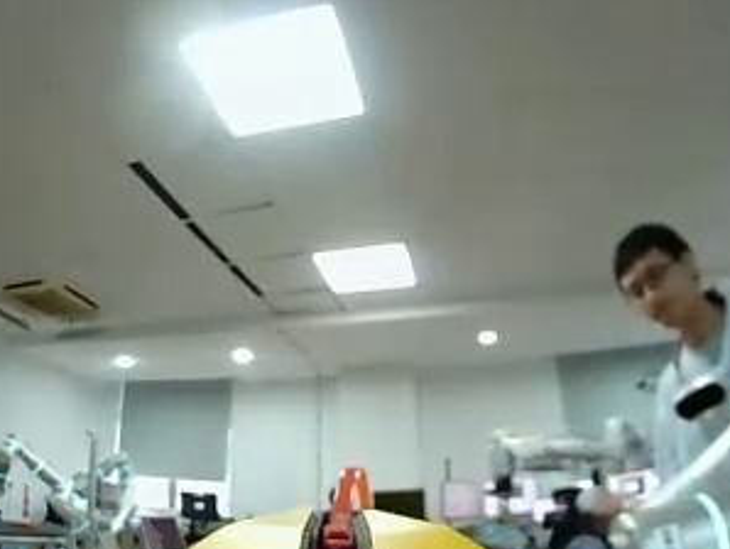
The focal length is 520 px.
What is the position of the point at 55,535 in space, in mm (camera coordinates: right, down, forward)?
(-1900, 1600, 2483)

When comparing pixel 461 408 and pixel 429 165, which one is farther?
pixel 461 408

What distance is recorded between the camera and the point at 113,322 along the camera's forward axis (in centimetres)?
426.1

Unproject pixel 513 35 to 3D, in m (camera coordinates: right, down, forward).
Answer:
(0.575, -0.923, 1.798)

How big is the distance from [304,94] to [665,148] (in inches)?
74.54

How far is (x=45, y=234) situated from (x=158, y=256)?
0.782 m

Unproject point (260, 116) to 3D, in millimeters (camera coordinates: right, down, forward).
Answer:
(-427, -658, 2056)

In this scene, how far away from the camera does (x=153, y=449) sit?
5318 mm

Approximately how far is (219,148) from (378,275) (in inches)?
62.92

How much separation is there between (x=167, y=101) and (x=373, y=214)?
1.344m

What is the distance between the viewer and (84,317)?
412.1 cm

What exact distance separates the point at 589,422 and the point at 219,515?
12.930ft

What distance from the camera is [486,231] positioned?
10.367 feet

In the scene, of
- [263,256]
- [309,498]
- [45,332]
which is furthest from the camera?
[309,498]

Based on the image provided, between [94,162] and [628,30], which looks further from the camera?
[94,162]

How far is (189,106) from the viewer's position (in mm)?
2051

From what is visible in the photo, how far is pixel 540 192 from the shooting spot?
2.778 meters

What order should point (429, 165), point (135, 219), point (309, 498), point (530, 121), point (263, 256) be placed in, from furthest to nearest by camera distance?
point (309, 498) > point (263, 256) > point (135, 219) > point (429, 165) > point (530, 121)

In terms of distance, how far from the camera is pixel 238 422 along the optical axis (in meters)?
5.305

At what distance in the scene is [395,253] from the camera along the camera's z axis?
3.336 metres

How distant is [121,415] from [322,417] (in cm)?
249.2

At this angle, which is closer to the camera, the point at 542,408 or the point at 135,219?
the point at 135,219

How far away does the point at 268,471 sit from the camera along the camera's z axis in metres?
5.047
